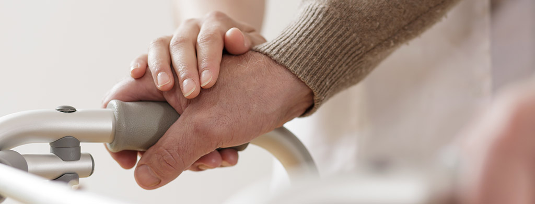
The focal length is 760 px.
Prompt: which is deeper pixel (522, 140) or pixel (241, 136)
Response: Pixel (241, 136)

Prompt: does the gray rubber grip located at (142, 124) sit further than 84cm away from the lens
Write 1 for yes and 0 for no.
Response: 0

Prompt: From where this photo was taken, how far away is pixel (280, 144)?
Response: 72.3cm

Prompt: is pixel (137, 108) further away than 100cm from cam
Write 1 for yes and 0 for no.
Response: 0

